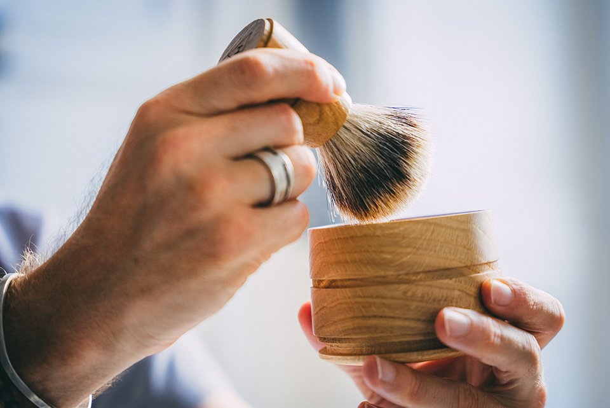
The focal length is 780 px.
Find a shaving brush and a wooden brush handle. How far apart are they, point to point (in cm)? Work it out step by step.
Shaving brush: at (354, 140), depth ~ 33.0 cm
Wooden brush handle: at (307, 110), depth ~ 30.8 cm
Offset in the image plane ~ 2.3 cm
Depth offset = 33.0 - 30.8 = 2.2 cm
Straight-line distance = sqrt(offset in the image plane**2 + depth offset**2) = sqrt(2.3**2 + 2.2**2) = 3.2 cm
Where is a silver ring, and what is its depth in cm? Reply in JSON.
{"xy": [277, 173], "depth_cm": 28.5}
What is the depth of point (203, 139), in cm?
27.8
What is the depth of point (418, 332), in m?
0.311
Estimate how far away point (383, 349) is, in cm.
31.3
